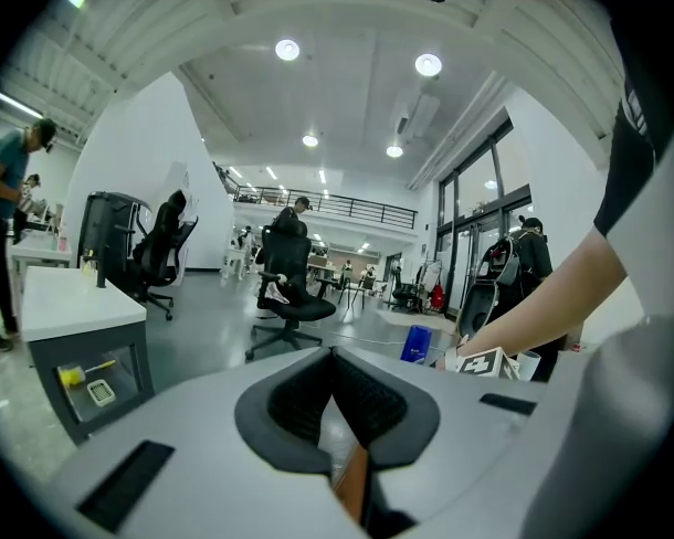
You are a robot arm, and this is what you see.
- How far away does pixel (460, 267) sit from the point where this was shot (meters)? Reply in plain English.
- The depth is 3.9 m.
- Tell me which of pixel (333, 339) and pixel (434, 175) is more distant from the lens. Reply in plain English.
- Pixel (434, 175) sits farther back.
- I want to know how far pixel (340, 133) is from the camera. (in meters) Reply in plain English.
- I'd estimate 5.1 m.
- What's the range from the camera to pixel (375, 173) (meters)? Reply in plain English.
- 6.2 m, roughly.
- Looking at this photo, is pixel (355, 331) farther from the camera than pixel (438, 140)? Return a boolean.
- False
